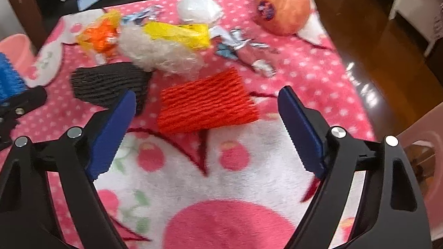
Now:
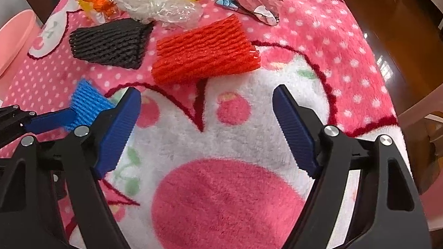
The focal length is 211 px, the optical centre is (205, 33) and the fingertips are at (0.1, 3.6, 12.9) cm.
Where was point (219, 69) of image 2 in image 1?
[221, 121]
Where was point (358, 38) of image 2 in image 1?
[347, 88]
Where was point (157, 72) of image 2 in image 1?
[163, 123]
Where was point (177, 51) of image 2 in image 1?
[181, 103]
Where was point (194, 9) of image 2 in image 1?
[196, 60]
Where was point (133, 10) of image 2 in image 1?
[136, 59]
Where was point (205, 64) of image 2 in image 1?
[209, 118]
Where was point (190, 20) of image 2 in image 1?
[192, 71]
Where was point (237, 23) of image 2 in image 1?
[237, 76]
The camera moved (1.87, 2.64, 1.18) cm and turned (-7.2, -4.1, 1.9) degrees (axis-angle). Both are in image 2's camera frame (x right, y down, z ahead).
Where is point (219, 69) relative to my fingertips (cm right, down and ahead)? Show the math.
In image 1: (221, 121)
Lens distortion: too large to triangulate
Depth ≈ 17.3 cm
Right of the camera = (x − centre x) × depth / focal length = (219 − 205) × 17.3 / 211 = 1.1 cm
Down from the camera = (y − centre y) × depth / focal length = (69 − 33) × 17.3 / 211 = 3.0 cm
From the fingertips = (right, down, depth) − fingertips = (1.1, 3.0, 17.3) − (0.1, 3.6, 12.9) = (1.0, -0.6, 4.4) cm
Is that point where the fingertips would close? no
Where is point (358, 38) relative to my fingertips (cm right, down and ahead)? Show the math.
In image 1: (347, 88)
Lens distortion: too large to triangulate
Depth ≈ 16.6 cm
Right of the camera ≈ 14.9 cm
Down from the camera ≈ 0.5 cm
From the fingertips = (right, down, depth) − fingertips = (14.9, 0.5, 16.6) − (0.1, 3.6, 12.9) = (14.8, -3.1, 3.7) cm
Is that point where the fingertips would close? no
